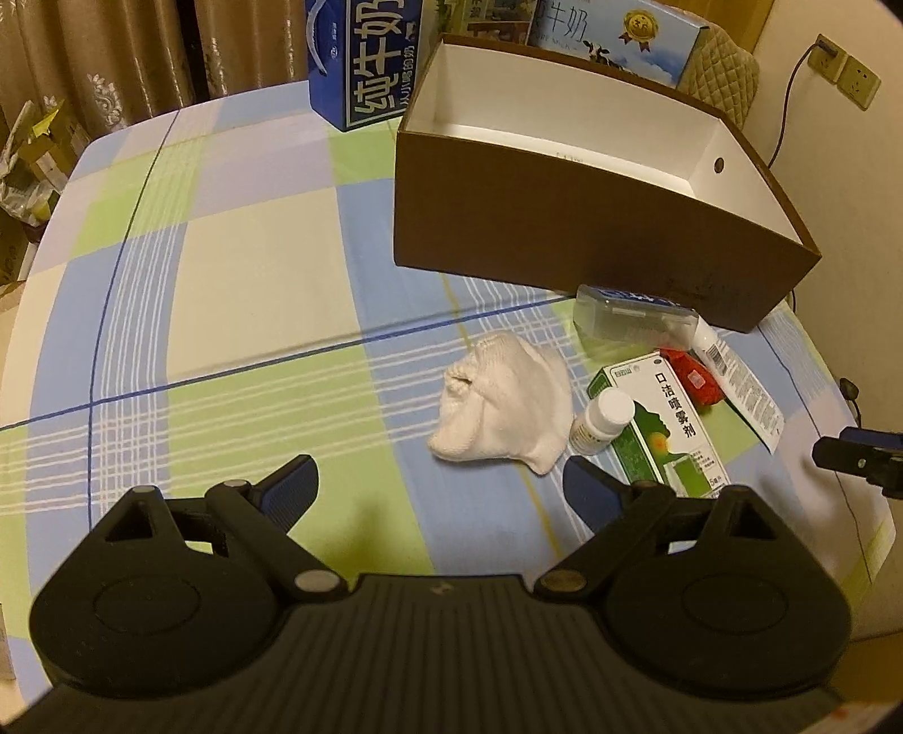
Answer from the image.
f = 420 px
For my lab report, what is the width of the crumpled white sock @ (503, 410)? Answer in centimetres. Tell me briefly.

In reality, the crumpled white sock @ (503, 410) is 8.2 cm wide.

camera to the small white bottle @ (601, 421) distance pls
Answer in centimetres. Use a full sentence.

In camera coordinates, the small white bottle @ (601, 421) has a depth of 22.4 cm.

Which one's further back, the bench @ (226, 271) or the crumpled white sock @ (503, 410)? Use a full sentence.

Of the bench @ (226, 271) and the crumpled white sock @ (503, 410), the more distant from the viewpoint is the bench.

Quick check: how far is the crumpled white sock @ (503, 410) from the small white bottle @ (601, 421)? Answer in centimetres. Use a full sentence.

From the crumpled white sock @ (503, 410) to the small white bottle @ (601, 421) it is 6.0 cm.

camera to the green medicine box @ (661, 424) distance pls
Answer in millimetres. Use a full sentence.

Looking through the camera, the green medicine box @ (661, 424) is about 238 mm away.

